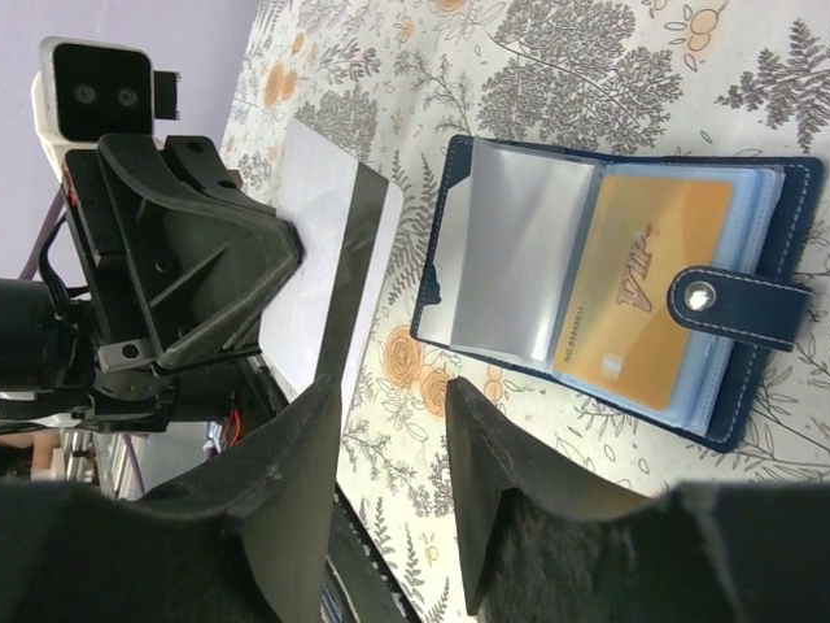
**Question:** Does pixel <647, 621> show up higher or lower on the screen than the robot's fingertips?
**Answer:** Lower.

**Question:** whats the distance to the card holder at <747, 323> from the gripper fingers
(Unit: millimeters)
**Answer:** Around 116 millimeters.

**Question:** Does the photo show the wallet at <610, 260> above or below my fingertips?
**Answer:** Above.

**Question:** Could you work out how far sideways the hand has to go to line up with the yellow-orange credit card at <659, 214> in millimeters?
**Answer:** 102 millimeters right.

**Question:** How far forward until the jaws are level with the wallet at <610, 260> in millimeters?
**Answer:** Around 84 millimeters.

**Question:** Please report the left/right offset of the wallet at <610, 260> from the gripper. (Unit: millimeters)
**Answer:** 88 millimeters right.

